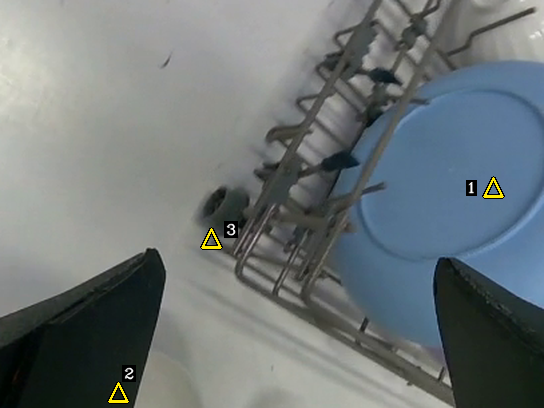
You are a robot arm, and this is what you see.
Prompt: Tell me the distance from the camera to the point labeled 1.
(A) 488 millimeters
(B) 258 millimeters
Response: (B)

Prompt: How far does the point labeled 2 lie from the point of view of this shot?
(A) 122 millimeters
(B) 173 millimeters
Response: (A)

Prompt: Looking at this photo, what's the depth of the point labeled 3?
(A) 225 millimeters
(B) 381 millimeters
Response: (B)

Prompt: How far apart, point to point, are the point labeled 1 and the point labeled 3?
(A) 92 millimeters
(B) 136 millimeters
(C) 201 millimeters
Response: (C)

